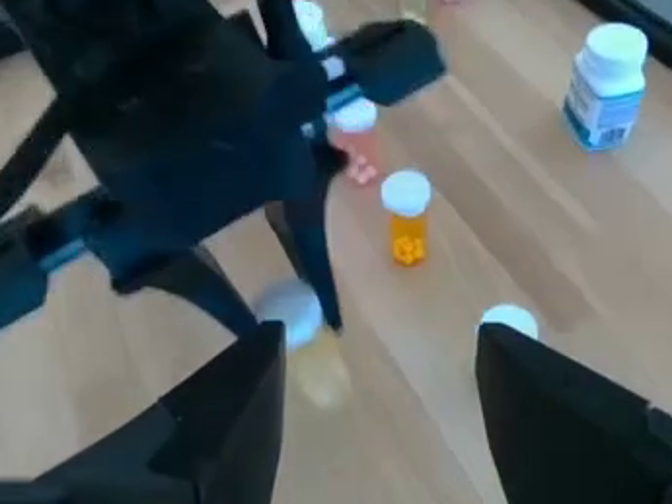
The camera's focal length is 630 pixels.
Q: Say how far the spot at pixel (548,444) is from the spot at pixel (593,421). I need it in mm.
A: Just about 12 millimetres.
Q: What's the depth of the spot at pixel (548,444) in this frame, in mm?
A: 79 millimetres from the camera.
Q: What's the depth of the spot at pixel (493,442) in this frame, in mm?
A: Estimated at 97 millimetres.
